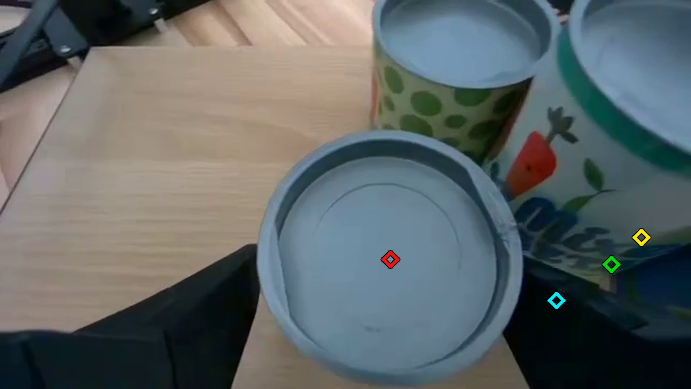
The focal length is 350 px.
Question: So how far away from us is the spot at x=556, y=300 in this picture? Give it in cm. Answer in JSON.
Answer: {"estimate_cm": 7.5}

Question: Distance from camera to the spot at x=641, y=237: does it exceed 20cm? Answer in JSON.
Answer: {"estimate": false}

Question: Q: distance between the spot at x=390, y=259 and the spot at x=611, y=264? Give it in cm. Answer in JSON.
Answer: {"estimate_cm": 7.0}

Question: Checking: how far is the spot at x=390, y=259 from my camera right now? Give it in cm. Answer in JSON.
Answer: {"estimate_cm": 9.1}

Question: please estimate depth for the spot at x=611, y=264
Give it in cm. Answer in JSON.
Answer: {"estimate_cm": 10.5}

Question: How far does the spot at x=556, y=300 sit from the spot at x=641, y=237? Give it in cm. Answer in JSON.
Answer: {"estimate_cm": 3.5}

